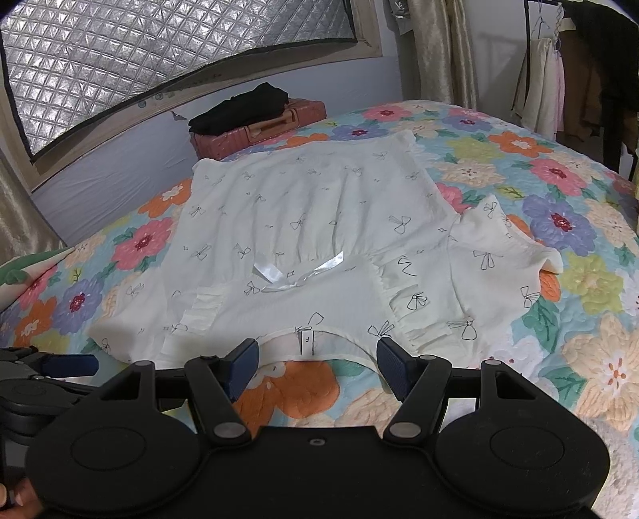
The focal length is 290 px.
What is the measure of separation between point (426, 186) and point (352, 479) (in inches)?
20.01

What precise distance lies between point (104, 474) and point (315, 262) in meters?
0.38

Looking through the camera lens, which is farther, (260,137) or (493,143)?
(260,137)

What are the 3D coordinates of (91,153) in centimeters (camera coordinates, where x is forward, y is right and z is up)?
(77.9, -81.1, 44.8)

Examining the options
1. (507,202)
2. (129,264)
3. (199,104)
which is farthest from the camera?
(199,104)

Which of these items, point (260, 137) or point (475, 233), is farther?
point (260, 137)

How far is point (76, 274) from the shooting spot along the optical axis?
21.08 inches

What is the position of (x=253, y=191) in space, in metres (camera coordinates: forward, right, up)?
(0.601, -0.131, 0.180)

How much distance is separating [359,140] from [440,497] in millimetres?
775

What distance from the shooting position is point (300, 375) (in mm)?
305

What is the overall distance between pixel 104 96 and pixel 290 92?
753 mm

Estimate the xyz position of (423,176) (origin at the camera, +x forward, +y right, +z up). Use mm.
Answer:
(497, 197, 184)

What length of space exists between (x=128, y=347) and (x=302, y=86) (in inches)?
47.02

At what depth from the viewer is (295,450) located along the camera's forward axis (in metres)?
0.05

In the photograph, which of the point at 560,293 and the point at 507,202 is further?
the point at 507,202

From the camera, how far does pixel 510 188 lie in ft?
1.51

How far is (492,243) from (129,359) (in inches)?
21.28

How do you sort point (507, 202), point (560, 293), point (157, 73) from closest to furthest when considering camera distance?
1. point (560, 293)
2. point (507, 202)
3. point (157, 73)

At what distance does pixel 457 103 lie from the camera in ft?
3.88

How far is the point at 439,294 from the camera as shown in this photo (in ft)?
1.05

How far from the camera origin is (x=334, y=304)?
0.35m

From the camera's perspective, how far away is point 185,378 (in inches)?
3.31

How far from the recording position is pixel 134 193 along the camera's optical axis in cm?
96.2
